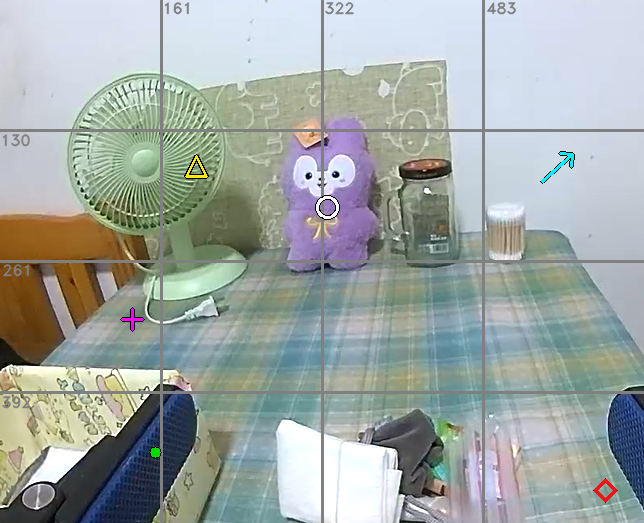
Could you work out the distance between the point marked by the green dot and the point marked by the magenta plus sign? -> 24.6 inches
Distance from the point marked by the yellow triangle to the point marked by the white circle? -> 7.5 inches
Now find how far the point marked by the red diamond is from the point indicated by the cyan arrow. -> 22.2 inches
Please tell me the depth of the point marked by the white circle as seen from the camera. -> 27.3 inches
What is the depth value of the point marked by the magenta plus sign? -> 26.3 inches
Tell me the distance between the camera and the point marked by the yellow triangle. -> 24.8 inches
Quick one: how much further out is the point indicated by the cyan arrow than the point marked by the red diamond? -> 16.2 inches
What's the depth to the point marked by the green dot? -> 3.6 inches
